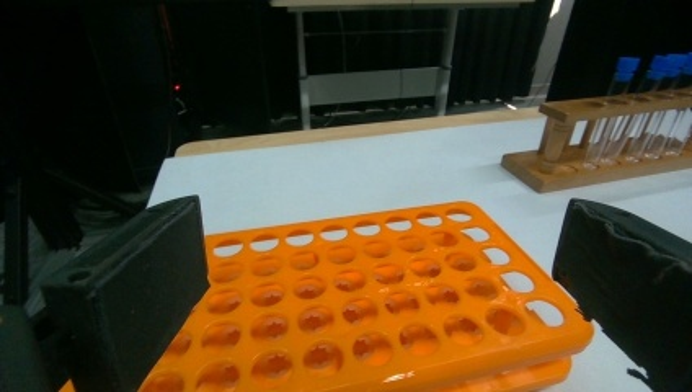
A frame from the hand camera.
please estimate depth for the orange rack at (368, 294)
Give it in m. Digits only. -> 0.189
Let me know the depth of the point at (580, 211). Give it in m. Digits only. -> 0.077
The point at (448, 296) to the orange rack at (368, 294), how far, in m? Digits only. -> 0.044
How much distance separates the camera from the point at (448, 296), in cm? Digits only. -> 19.2
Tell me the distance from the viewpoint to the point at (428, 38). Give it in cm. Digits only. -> 218.0
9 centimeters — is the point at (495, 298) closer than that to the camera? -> no
